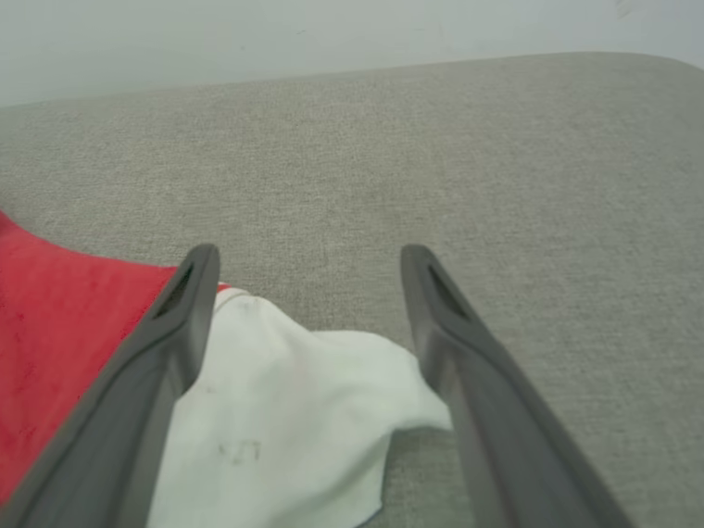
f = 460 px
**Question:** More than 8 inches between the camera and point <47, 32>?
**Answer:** Yes

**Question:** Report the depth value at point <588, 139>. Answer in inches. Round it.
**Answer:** Point <588, 139> sits about 11 inches away.

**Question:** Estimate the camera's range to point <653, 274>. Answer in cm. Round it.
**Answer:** About 21 centimetres.

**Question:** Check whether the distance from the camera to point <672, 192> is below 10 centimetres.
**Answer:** No

